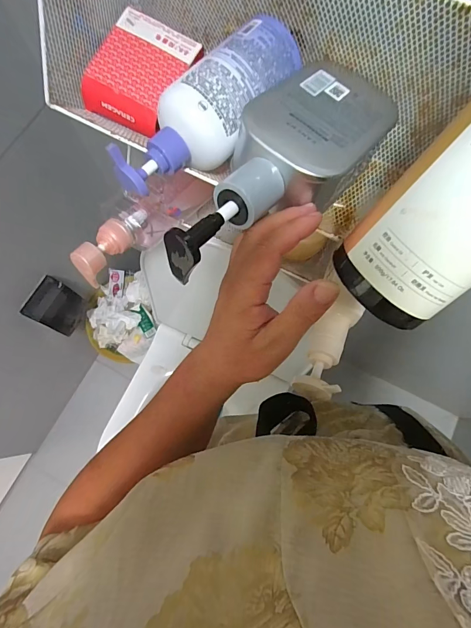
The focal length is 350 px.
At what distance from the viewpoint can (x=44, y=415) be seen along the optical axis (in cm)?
119.3

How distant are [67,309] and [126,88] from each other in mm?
737

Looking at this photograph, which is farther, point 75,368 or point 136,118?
point 75,368

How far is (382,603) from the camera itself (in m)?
0.156

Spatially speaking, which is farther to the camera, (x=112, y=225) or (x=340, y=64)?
(x=112, y=225)

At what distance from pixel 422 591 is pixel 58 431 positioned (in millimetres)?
1425

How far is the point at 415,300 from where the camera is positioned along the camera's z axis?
0.621ft

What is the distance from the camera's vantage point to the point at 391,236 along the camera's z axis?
0.183 metres

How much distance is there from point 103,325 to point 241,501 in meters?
0.928

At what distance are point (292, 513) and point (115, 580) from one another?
106 mm

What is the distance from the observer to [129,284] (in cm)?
110.1

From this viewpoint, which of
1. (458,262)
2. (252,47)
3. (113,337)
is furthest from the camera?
(113,337)

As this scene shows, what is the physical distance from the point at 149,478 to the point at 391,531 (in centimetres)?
14.4

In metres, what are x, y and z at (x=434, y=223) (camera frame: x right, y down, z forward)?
(0.098, -0.044, 0.169)

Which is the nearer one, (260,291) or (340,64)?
(260,291)

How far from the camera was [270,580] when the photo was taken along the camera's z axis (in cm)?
18.0

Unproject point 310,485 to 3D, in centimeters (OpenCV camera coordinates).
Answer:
(4.7, 10.8, 21.7)

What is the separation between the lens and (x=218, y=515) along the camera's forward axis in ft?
0.686

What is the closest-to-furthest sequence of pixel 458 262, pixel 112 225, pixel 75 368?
pixel 458 262
pixel 112 225
pixel 75 368

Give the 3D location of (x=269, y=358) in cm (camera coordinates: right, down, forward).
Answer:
(2.3, 3.0, 23.1)

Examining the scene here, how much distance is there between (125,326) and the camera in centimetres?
104.6

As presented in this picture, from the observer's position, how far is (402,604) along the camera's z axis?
153 millimetres

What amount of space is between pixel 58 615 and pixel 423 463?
0.750 ft
